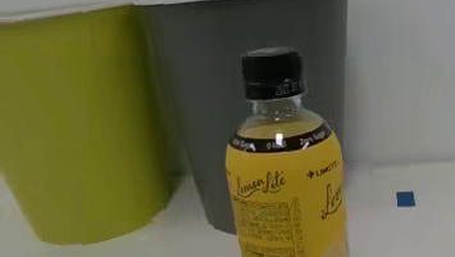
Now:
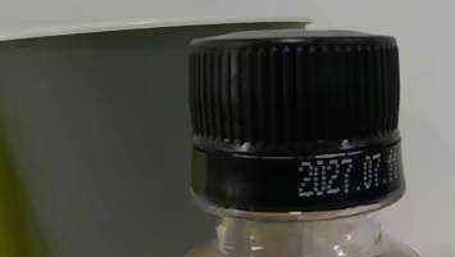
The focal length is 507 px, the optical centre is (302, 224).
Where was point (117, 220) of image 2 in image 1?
[226, 112]
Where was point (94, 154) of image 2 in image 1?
[214, 71]
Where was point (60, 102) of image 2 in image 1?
[196, 39]
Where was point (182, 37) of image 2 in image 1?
[267, 0]
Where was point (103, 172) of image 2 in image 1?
[219, 82]
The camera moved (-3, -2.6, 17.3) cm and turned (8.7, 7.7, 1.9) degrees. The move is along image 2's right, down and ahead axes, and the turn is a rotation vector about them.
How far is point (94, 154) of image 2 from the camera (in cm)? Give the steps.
Same point in image 1: (214, 71)
Lens distortion: small
Without the rotation = (214, 71) rotated by (-8.7, -7.7, -1.9) degrees = (142, 152)
Parallax in x = 142 − 94 = 48 px
Pixels from centre = 142 − 302 = -160 px
Depth = (focal length × move right − pixels from centre × move ahead) / parallax = (507 × (-3) − (-160) × 17.3) / 48 = (-1521 − (-2768)) / 48 = 1247 / 48 = 26.0 cm
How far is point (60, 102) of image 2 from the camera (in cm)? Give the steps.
Same point in image 1: (196, 39)
Lens distortion: small
Without the rotation = (196, 39) rotated by (-8.7, -7.7, -1.9) degrees = (124, 122)
Parallax in x = 124 − 60 = 64 px
Pixels from centre = 124 − 302 = -178 px
Depth = (focal length × move right − pixels from centre × move ahead) / parallax = (507 × (-3) − (-178) × 17.3) / 64 = (-1521 − (-3079.4)) / 64 = 1558.4 / 64 = 24.4 cm
